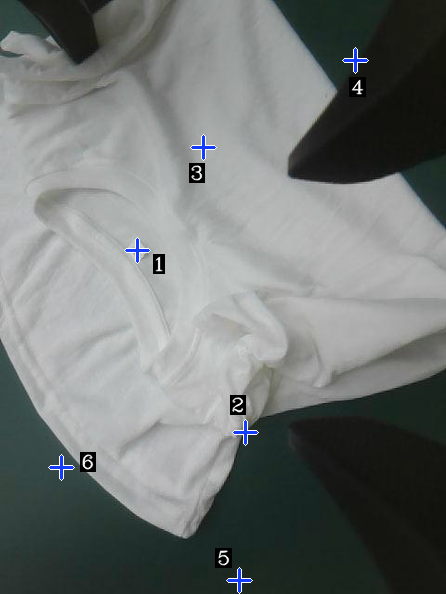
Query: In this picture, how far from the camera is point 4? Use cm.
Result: Around 34.7 centimetres
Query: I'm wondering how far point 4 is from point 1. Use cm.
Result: Around 21.8 centimetres
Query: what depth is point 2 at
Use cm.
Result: Around 34.1 centimetres
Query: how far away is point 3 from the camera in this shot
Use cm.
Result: Around 36.6 centimetres
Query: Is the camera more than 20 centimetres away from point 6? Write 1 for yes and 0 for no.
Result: 1
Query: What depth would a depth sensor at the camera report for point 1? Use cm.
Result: Around 36.7 centimetres
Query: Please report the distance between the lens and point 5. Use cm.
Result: Around 33.2 centimetres
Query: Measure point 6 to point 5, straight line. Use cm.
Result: Around 15.8 centimetres
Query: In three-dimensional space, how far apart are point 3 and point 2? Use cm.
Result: Around 22.3 centimetres
